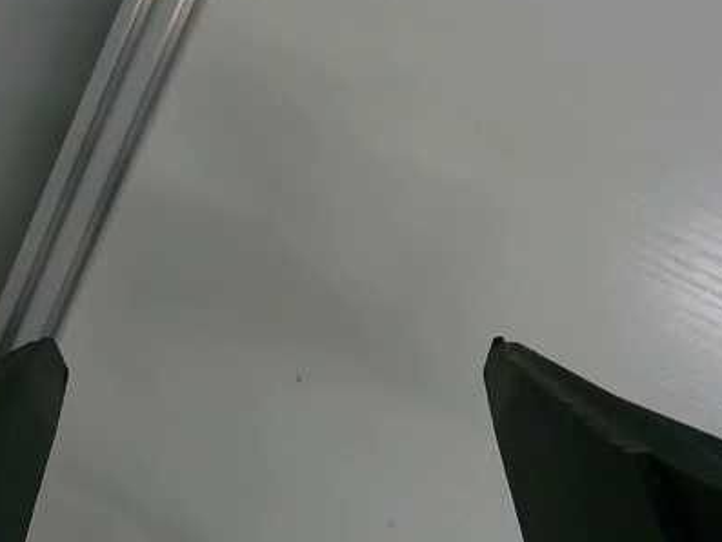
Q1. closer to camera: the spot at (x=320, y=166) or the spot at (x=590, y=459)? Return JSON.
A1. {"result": "spot at (x=590, y=459)"}

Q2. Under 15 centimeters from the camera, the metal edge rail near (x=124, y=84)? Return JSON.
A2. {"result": false}

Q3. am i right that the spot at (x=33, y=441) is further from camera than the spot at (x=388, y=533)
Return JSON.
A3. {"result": false}

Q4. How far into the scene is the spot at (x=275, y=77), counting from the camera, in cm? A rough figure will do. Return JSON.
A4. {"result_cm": 29}

